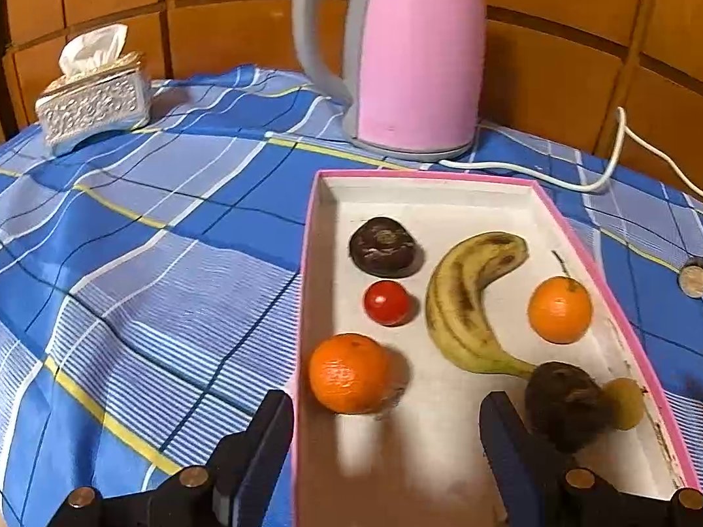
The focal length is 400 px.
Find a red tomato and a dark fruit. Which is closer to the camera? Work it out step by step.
Red tomato: at (386, 300), depth: about 22.1 cm
Dark fruit: at (382, 247), depth: about 25.0 cm
Depths: 22.1 < 25.0
Closer: red tomato
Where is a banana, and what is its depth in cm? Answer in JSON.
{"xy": [458, 327], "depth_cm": 20.9}
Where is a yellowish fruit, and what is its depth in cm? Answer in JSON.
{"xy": [622, 392], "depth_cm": 18.5}
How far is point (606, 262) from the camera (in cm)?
29.8
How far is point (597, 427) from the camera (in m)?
0.170
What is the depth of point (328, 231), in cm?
28.8
